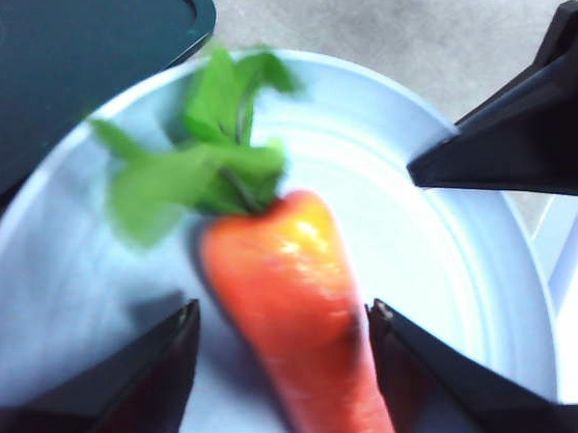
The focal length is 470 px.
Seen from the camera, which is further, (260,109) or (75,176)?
(260,109)

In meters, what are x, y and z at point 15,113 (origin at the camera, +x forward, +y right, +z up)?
(0.249, -0.144, 0.054)

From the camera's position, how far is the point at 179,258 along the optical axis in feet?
0.54

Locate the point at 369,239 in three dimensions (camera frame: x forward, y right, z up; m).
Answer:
(0.194, 0.033, -0.009)

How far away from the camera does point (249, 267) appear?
0.14 meters

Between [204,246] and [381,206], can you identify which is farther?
[381,206]

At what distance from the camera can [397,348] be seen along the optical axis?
4.20 inches

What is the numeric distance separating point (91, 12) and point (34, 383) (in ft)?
0.76

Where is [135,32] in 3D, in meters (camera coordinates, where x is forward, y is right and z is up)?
(0.288, -0.093, 0.112)

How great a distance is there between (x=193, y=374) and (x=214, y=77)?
8.8 centimetres

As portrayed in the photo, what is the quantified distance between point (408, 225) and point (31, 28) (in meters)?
0.24

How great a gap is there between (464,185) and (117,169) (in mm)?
122

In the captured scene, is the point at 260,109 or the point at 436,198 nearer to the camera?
the point at 260,109

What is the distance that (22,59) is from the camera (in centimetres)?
26.1

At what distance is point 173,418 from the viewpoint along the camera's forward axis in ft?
0.36

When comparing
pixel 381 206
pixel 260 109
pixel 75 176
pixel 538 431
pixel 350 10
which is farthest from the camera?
pixel 350 10

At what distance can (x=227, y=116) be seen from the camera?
0.15 metres

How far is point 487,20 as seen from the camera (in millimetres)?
394

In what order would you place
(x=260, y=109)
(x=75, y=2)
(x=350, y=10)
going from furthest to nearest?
1. (x=350, y=10)
2. (x=75, y=2)
3. (x=260, y=109)

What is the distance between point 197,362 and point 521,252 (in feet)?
0.44

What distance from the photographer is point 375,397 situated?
14.6cm

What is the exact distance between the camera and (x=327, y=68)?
0.17 meters

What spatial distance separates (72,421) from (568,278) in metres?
0.33
